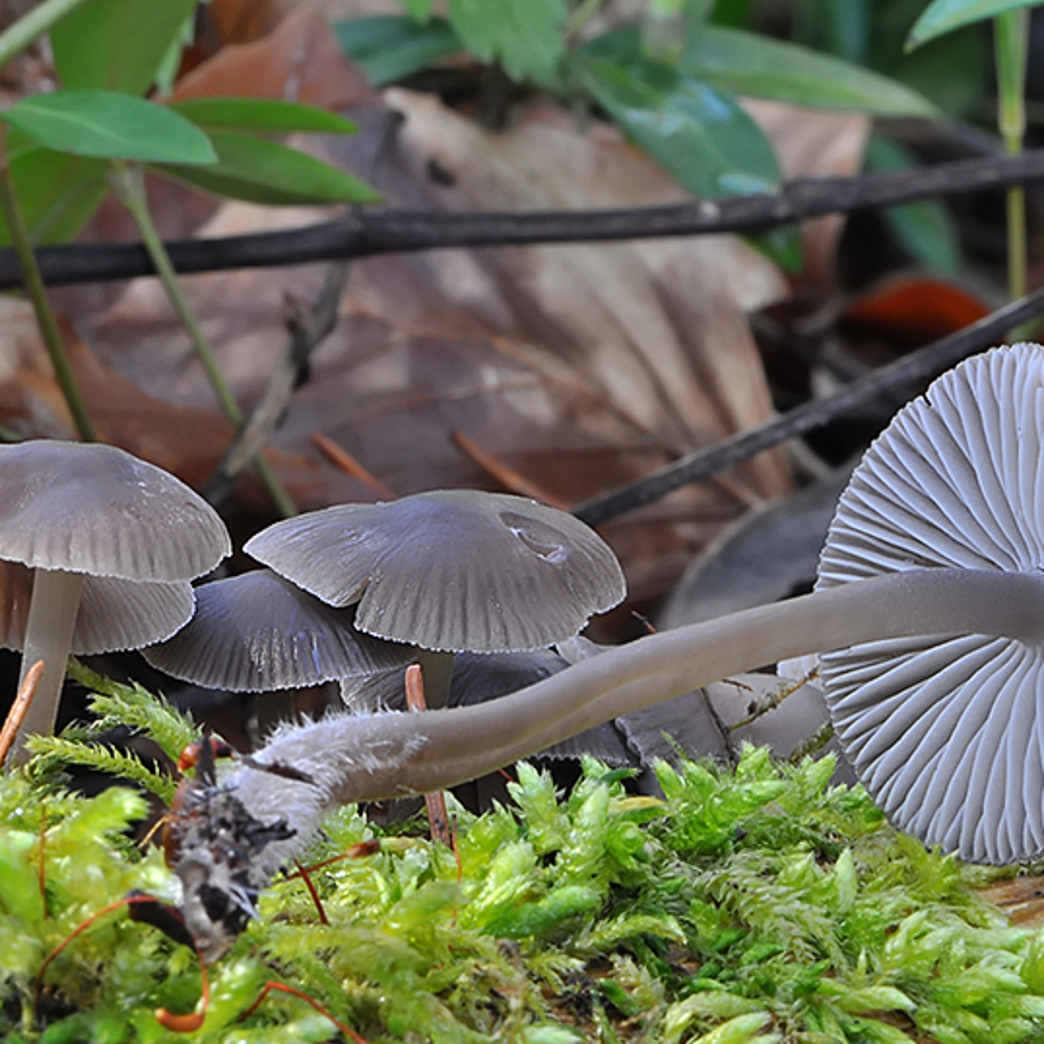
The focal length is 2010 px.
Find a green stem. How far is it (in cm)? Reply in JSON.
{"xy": [191, 321], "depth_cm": 15.7}
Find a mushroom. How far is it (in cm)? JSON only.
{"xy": [930, 610], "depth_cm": 11.2}
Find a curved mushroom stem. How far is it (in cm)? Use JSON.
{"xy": [654, 680], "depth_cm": 10.6}
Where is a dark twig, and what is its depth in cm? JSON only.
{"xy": [854, 392], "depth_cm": 15.8}
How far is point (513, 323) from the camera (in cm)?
18.8
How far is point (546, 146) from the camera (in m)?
0.204
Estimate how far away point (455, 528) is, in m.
0.113
